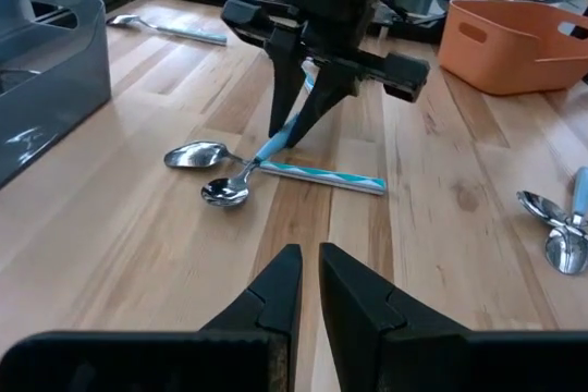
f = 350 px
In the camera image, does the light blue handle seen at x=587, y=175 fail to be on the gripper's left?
Yes.

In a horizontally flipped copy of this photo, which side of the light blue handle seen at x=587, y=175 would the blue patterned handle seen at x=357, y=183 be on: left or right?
Right.

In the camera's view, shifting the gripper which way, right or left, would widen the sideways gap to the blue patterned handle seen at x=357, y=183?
Left.

